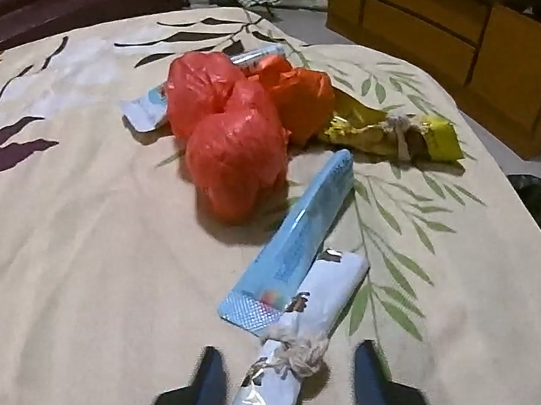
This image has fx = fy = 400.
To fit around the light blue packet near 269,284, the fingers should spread 1.7 centimetres.
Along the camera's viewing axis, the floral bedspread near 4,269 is 14.2 centimetres out.
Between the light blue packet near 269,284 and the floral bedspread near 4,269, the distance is 11.8 centimetres.
